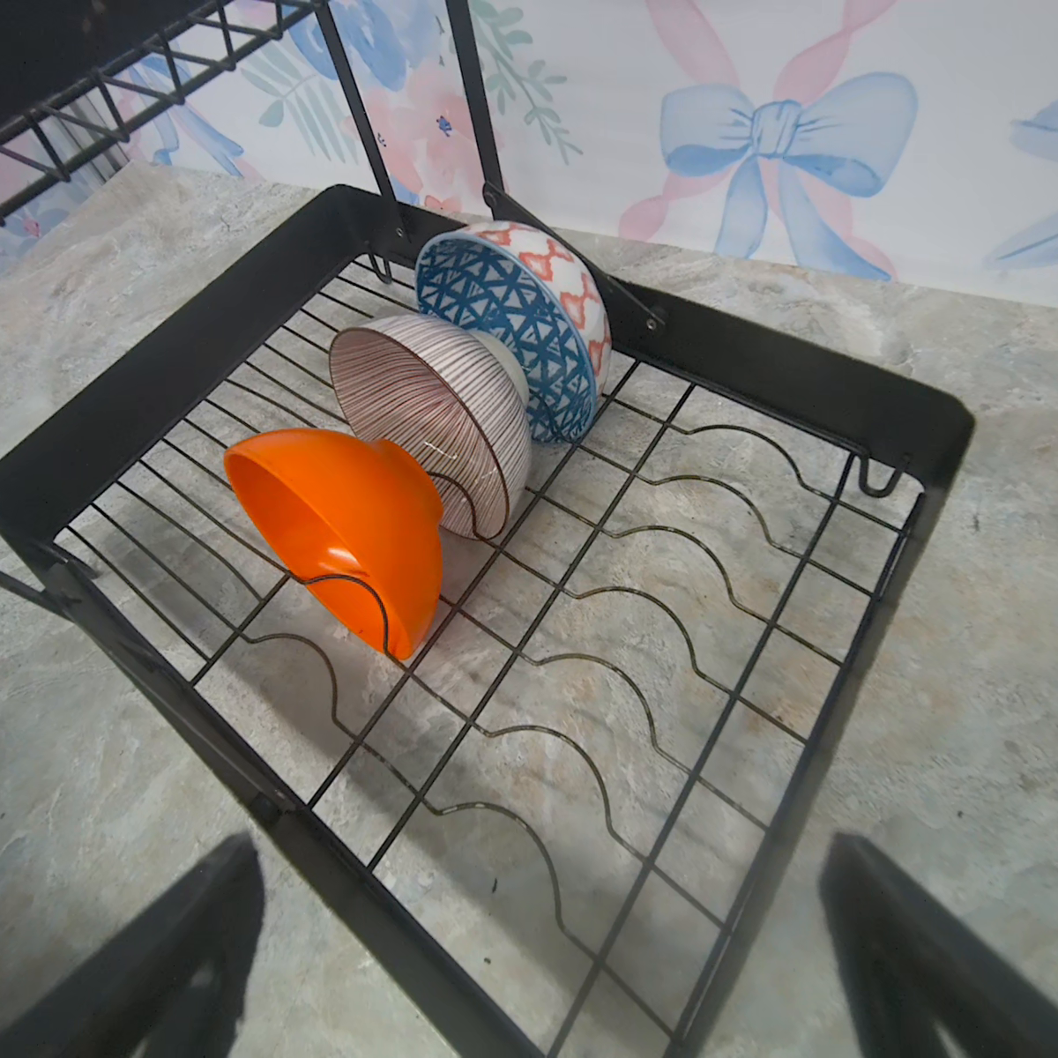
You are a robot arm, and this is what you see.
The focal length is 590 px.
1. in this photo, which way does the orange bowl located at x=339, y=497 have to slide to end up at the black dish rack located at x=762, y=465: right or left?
right
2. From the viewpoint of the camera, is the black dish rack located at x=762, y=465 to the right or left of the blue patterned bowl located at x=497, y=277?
right
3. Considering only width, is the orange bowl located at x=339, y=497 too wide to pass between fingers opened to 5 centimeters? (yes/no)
yes
